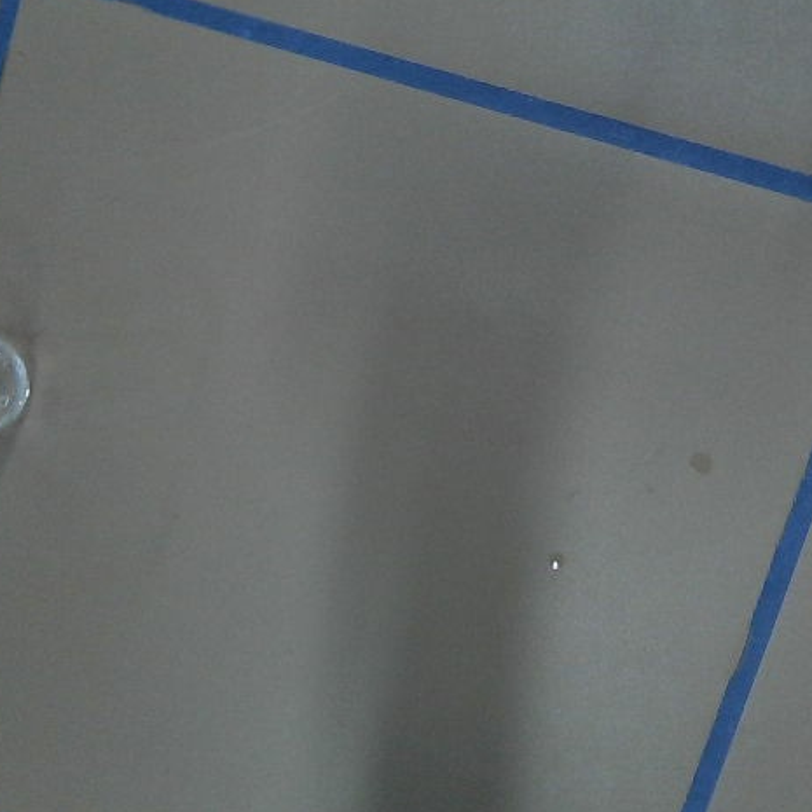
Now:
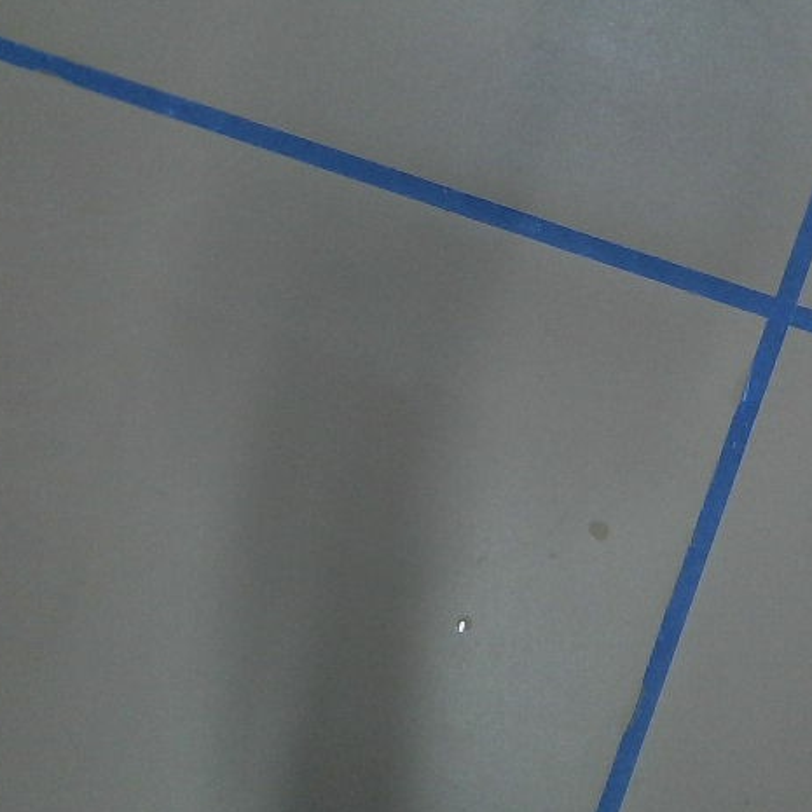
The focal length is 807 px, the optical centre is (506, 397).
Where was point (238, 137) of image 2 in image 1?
[315, 55]
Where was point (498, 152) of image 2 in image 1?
[587, 55]
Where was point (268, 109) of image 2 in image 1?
[345, 24]
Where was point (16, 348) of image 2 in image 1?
[108, 283]
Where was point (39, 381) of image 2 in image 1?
[130, 315]
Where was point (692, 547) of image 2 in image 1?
[805, 481]
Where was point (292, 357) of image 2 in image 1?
[376, 284]
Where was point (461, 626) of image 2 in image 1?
[554, 563]
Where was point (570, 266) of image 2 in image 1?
[667, 176]
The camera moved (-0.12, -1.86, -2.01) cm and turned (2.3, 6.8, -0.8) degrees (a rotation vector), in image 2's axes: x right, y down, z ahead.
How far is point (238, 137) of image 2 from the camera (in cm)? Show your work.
Same point in image 1: (315, 55)
Lens distortion: small
Corrected for the turn = (315, 55) rotated by (-2.3, -6.8, 0.8) degrees = (219, 78)
Parallax in y = 78 - 137 = -59 px
Pixels from centre = 78 - 397 = -319 px
Depth = (focal length × move down - pixels from centre × move ahead) / parallax = (807 × (-1.86) - (-319) × (-2.01)) / (-59) = (-1501.02 - 641.19) / (-59) = -2142.21 / (-59) = 36.3 cm
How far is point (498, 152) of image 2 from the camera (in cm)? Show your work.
Same point in image 1: (587, 55)
Lens distortion: small
Corrected for the turn = (587, 55) rotated by (-2.3, -6.8, 0.8) degrees = (495, 95)
Parallax in y = 95 - 152 = -57 px
Pixels from centre = 95 - 397 = -302 px
Depth = (focal length × move down - pixels from centre × move ahead) / parallax = (807 × (-1.86) - (-302) × (-2.01)) / (-57) = (-1501.02 - 607.02) / (-57) = -2108.04 / (-57) = 37.0 cm
